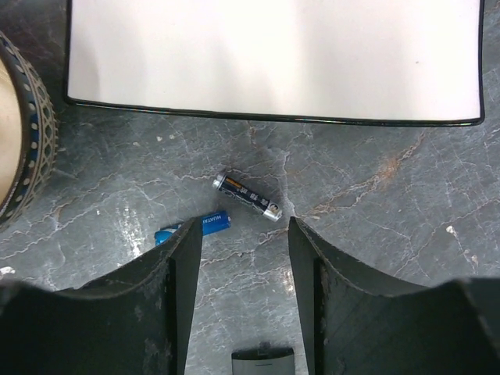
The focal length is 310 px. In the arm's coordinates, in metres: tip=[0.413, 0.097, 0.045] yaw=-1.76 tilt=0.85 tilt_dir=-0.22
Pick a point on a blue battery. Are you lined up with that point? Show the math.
Blue battery: pixel (215, 223)
Where the gripper would land if it went straight down: (242, 217)
Error right in the image ≈ -0.016 m
Error up in the image ≈ -0.002 m
Image right, in the arm's axes = (cos(yaw), sin(yaw)) = (cos(-1.76), sin(-1.76)) = (-0.188, -0.982)
Image up, in the arm's axes = (-sin(yaw), cos(yaw)) = (0.982, -0.188)
Move = error right × image right + error up × image up = -0.016 × (-0.188, -0.982) + (-0.002) × (0.982, -0.188) = (0.001, 0.016) m
Goal = tip + move = (0.413, 0.097) + (0.001, 0.016) = (0.414, 0.113) m
Distance to move = √(0.001² + 0.016²) = 0.016 m
Lined up (within 0.02 m)? 0.016 < 0.02, so yes
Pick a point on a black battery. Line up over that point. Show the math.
Black battery: pixel (248, 197)
Where the gripper would land if it went straight down: (242, 217)
Error right in the image ≈ 0.003 m
Error up in the image ≈ 0.012 m
Image right, in the arm's axes = (cos(yaw), sin(yaw)) = (cos(-1.76), sin(-1.76)) = (-0.188, -0.982)
Image up, in the arm's axes = (-sin(yaw), cos(yaw)) = (0.982, -0.188)
Move = error right × image right + error up × image up = 0.003 × (-0.188, -0.982) + 0.012 × (0.982, -0.188) = (0.011, -0.005) m
Goal = tip + move = (0.413, 0.097) + (0.011, -0.005) = (0.424, 0.092) m
Distance to move = √(0.011² + (-0.005)²) = 0.012 m
Lined up before moving (within 0.02 m)? 0.012 < 0.02, so yes
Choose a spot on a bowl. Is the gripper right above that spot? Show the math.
Bowl: pixel (19, 148)
Where the gripper would land if it went straight down: (242, 217)
Error right in the image ≈ -0.085 m
Error up in the image ≈ 0.035 m
Image right, in the arm's axes = (cos(yaw), sin(yaw)) = (cos(-1.76), sin(-1.76)) = (-0.188, -0.982)
Image up, in the arm's axes = (-sin(yaw), cos(yaw)) = (0.982, -0.188)
Move = error right × image right + error up × image up = -0.085 × (-0.188, -0.982) + 0.035 × (0.982, -0.188) = (0.050, 0.077) m
Goal = tip + move = (0.413, 0.097) + (0.050, 0.077) = (0.463, 0.174) m
Distance to move = √(0.050² + 0.077²) = 0.092 m
Lined up (within 0.02 m)? 0.092 ≥ 0.02, so no
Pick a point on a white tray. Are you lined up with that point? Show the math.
White tray: pixel (273, 55)
Where the gripper would land if it went straight down: (242, 217)
Error right in the image ≈ 0.017 m
Error up in the image ≈ 0.088 m
Image right, in the arm's axes = (cos(yaw), sin(yaw)) = (cos(-1.76), sin(-1.76)) = (-0.188, -0.982)
Image up, in the arm's axes = (-sin(yaw), cos(yaw)) = (0.982, -0.188)
Move = error right × image right + error up × image up = 0.017 × (-0.188, -0.982) + 0.088 × (0.982, -0.188) = (0.083, -0.033) m
Goal = tip + move = (0.413, 0.097) + (0.083, -0.033) = (0.496, 0.064) m
Distance to move = √(0.083² + (-0.033)²) = 0.089 m
Lined up (within 0.02 m)? 0.089 ≥ 0.02, so no
